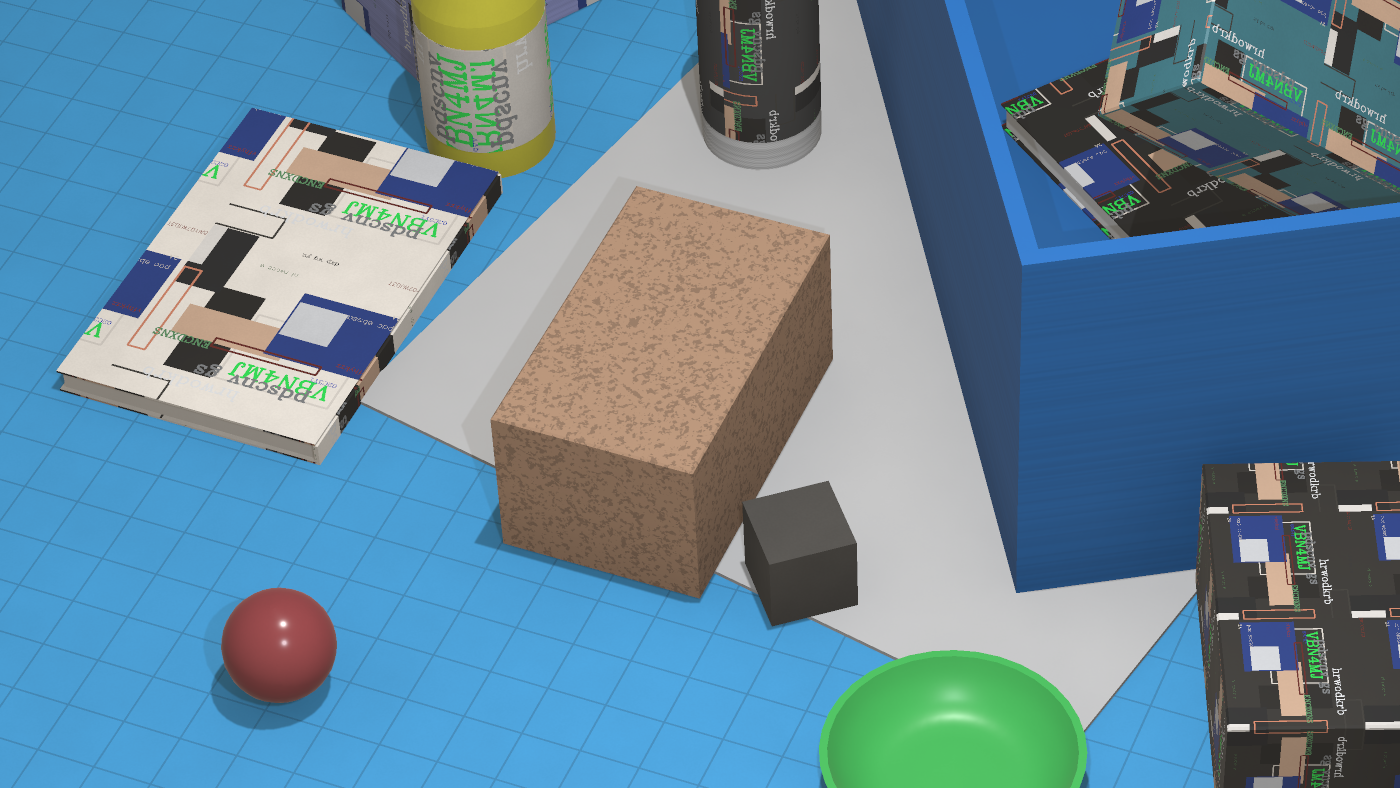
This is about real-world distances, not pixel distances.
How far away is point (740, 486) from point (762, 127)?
0.204 metres

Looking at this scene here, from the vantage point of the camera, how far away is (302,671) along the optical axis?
1587 mm

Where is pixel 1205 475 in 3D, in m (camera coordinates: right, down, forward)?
(0.186, 0.030, 1.585)

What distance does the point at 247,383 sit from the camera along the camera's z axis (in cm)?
171.7

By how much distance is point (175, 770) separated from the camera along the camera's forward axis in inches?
62.61

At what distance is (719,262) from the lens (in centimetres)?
166.9

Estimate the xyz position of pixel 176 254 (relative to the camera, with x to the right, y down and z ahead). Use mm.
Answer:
(-215, -57, 1773)

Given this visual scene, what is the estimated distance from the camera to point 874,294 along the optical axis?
175.3 centimetres

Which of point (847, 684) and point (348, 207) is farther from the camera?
point (348, 207)

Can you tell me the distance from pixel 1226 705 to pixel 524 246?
41.3 cm

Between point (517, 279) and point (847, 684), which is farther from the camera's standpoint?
point (517, 279)

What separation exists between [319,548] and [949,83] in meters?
0.301

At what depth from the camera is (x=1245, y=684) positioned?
1.513 m

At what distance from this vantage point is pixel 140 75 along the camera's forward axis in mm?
1872

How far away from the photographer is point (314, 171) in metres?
1.806

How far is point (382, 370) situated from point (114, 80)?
0.738ft

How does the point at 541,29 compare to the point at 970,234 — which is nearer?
the point at 970,234
